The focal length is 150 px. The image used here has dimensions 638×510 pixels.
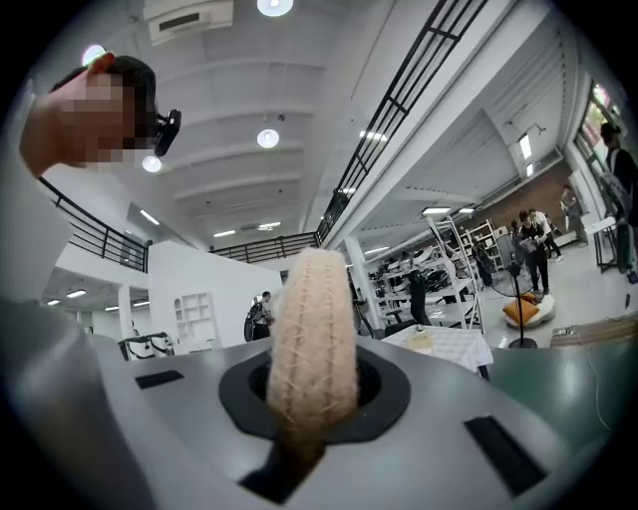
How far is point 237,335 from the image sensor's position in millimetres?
3178

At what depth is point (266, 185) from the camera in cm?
565.5

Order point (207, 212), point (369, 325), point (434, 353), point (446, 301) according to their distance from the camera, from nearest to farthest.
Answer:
point (434, 353) → point (446, 301) → point (369, 325) → point (207, 212)

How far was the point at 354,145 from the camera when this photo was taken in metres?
4.586

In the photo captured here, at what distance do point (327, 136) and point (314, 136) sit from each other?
74.3cm

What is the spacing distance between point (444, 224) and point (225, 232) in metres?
8.921

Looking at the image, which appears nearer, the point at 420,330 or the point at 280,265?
the point at 420,330

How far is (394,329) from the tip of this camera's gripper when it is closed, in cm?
211.1

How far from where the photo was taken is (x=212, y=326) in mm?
2930

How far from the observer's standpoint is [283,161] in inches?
190.95

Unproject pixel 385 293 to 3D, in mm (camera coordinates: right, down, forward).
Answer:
(1452, 815, 3195)

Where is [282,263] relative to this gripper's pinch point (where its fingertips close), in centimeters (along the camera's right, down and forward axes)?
(-134.4, 17.3, 516.9)

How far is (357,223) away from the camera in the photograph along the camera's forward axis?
307.4 centimetres

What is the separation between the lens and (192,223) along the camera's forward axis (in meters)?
5.986

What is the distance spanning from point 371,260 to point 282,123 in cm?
461.3

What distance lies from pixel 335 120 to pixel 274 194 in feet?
13.512

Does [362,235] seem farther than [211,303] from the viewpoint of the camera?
Yes

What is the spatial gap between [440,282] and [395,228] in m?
3.173

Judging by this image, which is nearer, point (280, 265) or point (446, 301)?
point (446, 301)

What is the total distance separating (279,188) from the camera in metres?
6.031

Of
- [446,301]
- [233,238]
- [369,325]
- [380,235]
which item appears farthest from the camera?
[233,238]

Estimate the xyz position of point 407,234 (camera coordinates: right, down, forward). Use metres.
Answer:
(3.487, -0.911, 5.572)

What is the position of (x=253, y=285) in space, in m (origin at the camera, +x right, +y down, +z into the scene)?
(-1.694, 0.717, 3.611)

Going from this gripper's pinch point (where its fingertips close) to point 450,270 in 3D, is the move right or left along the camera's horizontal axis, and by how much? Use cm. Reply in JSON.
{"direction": "right", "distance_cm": 158.0}

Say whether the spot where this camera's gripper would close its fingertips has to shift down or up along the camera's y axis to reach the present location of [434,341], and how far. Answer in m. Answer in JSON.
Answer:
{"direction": "down", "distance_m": 0.474}

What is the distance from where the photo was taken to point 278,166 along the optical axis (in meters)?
4.994

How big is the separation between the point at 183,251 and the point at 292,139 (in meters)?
4.689
